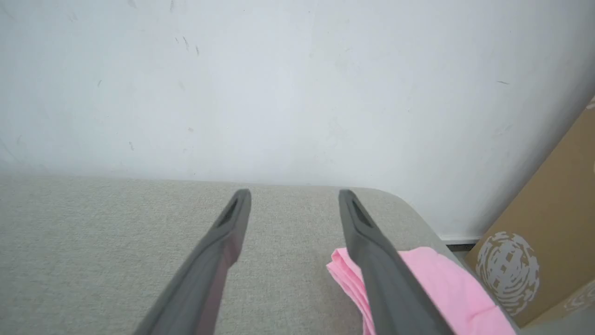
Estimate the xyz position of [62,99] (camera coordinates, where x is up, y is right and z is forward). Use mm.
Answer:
(125, -433, 407)

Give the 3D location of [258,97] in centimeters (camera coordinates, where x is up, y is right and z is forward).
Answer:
(13.6, -7.2, 44.9)

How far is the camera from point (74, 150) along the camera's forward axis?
461 millimetres

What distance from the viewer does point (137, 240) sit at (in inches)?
10.32

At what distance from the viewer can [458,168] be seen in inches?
24.01

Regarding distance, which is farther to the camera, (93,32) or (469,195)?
(469,195)

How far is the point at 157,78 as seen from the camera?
16.09 inches

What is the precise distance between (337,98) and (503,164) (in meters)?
0.536

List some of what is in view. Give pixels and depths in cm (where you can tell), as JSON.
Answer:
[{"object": "brown cardboard box", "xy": [534, 242], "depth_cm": 55.4}, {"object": "garment", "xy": [441, 279]}]

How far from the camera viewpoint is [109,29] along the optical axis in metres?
0.358

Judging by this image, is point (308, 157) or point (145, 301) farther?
point (308, 157)

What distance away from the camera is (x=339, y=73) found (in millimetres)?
439

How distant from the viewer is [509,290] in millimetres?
601

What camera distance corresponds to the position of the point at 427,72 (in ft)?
1.499

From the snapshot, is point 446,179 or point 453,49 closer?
point 453,49

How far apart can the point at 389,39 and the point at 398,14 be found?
41 mm

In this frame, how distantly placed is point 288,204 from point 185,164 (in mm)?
279

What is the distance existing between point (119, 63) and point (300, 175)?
41.4cm
